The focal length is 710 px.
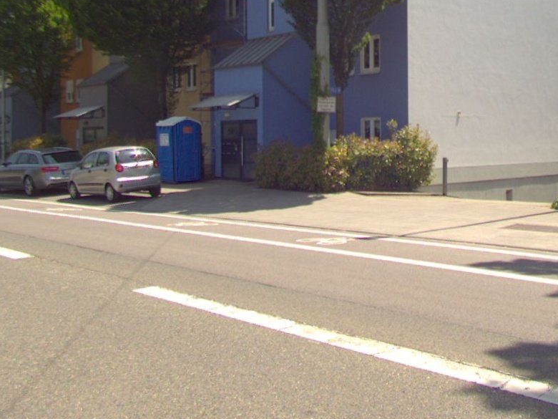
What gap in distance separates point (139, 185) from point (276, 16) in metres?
8.37

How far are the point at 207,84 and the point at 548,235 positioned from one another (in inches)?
866

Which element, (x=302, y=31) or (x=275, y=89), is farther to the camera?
(x=275, y=89)

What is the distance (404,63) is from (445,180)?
4.22 meters

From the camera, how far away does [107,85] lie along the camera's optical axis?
108 ft

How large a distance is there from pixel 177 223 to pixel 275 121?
1008 cm

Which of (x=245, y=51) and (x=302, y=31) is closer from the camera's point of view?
(x=302, y=31)

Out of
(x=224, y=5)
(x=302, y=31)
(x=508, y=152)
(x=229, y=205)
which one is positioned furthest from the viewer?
(x=224, y=5)

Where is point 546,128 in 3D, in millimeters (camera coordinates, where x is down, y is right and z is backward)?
(-3100, 10855, -27671)

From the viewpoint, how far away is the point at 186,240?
1178 centimetres

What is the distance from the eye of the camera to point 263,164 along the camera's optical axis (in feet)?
72.1

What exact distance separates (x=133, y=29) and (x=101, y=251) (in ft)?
57.9

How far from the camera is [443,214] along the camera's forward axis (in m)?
15.0

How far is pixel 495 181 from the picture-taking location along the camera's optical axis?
25586mm

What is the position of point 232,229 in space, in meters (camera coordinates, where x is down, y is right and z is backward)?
(0.34, -0.83, -13.85)

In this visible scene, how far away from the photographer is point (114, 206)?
2089 centimetres

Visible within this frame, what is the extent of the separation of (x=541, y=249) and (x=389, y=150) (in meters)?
11.1

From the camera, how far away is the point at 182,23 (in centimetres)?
2691

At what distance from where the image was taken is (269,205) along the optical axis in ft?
61.0

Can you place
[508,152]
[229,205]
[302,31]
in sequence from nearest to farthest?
1. [229,205]
2. [302,31]
3. [508,152]

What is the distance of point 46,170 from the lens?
24.4 meters

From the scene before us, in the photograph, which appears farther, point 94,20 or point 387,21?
point 94,20

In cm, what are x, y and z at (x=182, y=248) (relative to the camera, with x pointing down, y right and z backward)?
(52, -133, -1061)
